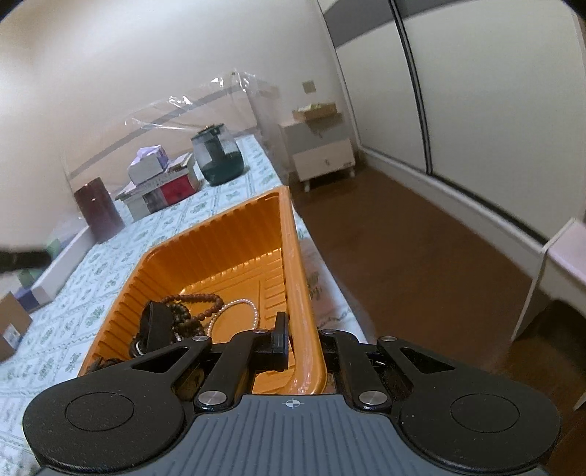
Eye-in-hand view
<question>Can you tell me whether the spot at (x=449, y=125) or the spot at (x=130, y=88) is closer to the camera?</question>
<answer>the spot at (x=449, y=125)</answer>
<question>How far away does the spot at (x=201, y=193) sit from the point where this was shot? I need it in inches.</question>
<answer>~28.5 inches</answer>
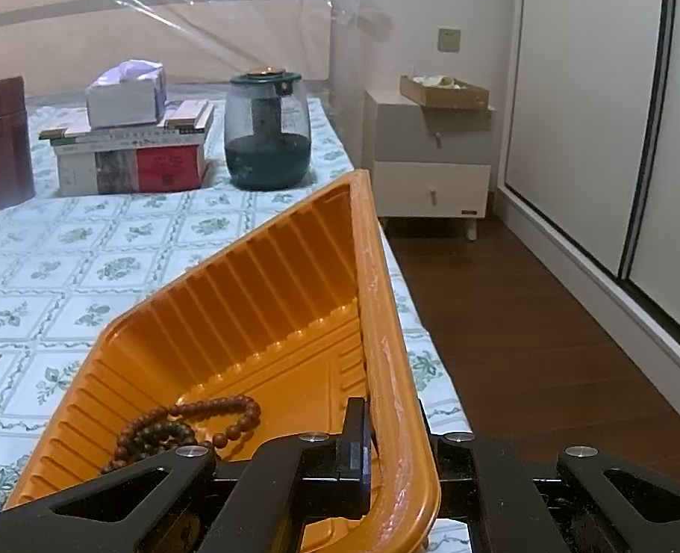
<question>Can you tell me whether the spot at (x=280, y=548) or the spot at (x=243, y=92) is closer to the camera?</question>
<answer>the spot at (x=280, y=548)</answer>
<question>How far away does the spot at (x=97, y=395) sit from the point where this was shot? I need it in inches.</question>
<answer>~11.5 inches</answer>
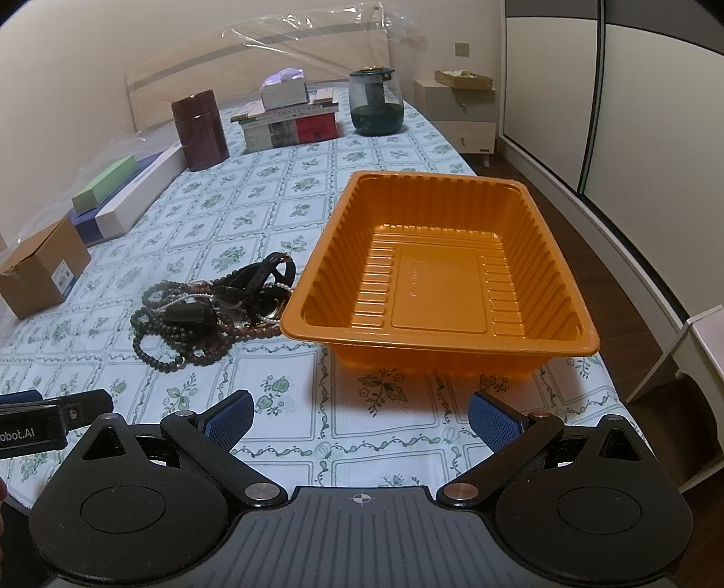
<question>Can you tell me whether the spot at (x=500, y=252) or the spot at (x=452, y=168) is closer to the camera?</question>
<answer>the spot at (x=500, y=252)</answer>
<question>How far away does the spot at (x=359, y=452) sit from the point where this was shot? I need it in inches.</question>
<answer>~8.5 inches</answer>
